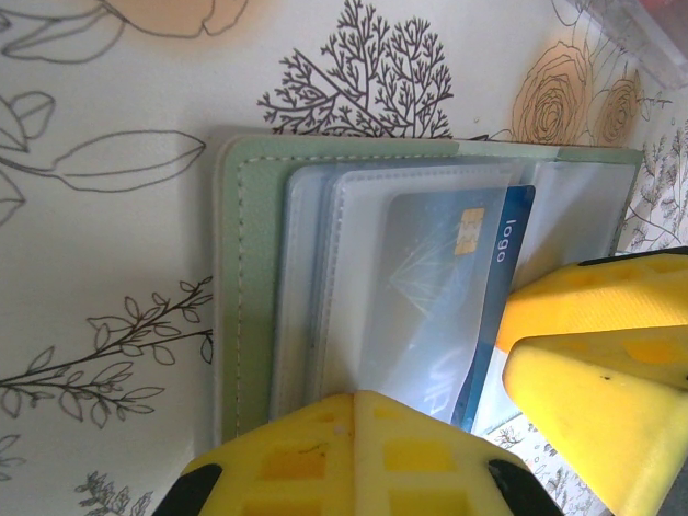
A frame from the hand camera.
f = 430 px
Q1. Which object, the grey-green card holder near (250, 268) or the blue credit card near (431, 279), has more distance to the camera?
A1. For the grey-green card holder near (250, 268) versus the blue credit card near (431, 279), the deeper object is the blue credit card.

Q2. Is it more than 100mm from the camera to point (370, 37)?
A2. No

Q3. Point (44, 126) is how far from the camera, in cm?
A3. The camera sees point (44, 126) at a depth of 5.5cm.

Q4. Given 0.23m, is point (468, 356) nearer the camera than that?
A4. Yes

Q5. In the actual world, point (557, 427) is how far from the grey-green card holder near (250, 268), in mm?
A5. In the real scene, point (557, 427) and the grey-green card holder near (250, 268) are separated by 78mm, point to point.

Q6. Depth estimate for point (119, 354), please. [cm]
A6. The distance between the lens and point (119, 354) is 7.1cm.

